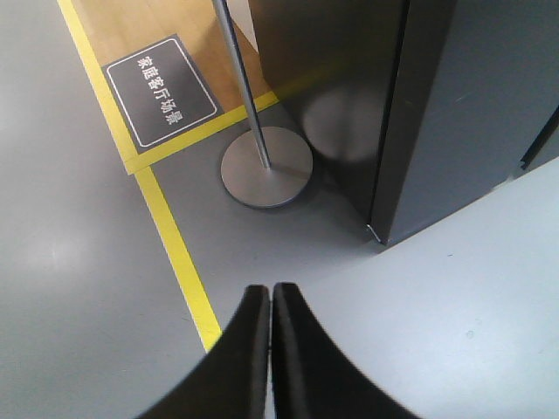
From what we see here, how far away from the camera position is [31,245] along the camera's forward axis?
1.272 metres

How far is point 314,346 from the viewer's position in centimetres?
7.7

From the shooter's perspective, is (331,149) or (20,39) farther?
(20,39)

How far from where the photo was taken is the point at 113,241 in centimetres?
123.2

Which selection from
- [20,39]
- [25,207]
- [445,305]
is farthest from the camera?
[20,39]

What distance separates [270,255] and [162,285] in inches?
11.83

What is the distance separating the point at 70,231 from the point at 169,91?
0.550 meters

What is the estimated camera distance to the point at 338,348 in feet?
0.251

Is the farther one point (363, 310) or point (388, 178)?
point (363, 310)

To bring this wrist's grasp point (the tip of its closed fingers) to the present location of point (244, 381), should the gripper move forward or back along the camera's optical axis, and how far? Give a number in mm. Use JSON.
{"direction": "back", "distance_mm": 56}

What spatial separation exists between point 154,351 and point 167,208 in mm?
391

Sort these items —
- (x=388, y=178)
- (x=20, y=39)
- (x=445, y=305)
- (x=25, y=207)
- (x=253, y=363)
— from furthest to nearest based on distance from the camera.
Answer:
(x=20, y=39) > (x=25, y=207) > (x=445, y=305) > (x=388, y=178) > (x=253, y=363)

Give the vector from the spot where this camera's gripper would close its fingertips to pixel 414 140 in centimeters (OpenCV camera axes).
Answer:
(23.3, -11.0, 54.9)

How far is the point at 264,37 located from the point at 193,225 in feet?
1.812

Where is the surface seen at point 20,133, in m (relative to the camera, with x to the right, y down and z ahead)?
(-0.829, -0.197, 1.472)

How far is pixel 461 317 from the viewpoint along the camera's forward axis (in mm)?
1001

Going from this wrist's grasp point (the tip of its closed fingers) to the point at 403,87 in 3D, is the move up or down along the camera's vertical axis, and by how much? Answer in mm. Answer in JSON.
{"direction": "up", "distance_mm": 177}

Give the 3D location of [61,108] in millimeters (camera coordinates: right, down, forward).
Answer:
(-699, -283, 1488)

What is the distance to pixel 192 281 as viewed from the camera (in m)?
1.142

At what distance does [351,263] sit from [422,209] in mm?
245

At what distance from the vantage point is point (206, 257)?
1.165 metres

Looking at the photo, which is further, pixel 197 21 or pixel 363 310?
pixel 197 21

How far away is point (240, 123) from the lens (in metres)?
1.343

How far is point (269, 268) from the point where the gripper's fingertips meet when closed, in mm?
1018

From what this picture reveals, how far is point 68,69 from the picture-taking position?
156.4cm

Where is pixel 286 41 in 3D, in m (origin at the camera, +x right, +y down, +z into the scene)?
(0.051, -0.346, 0.993)

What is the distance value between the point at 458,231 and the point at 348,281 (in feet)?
1.016
